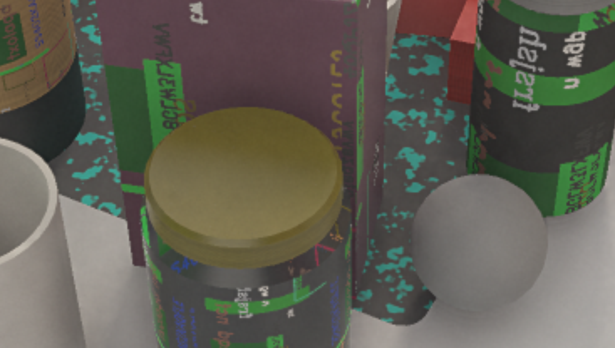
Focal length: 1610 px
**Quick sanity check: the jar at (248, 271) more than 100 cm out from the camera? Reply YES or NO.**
NO

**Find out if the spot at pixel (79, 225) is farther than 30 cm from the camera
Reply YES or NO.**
YES

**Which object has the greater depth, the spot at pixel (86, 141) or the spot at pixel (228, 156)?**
spot at pixel (86, 141)

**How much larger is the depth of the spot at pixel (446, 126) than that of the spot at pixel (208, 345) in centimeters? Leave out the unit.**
17.1

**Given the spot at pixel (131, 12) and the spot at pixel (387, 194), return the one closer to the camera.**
spot at pixel (131, 12)

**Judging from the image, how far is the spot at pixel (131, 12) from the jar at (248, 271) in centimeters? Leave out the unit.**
10.9

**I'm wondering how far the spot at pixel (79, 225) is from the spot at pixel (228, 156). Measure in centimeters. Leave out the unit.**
15.9

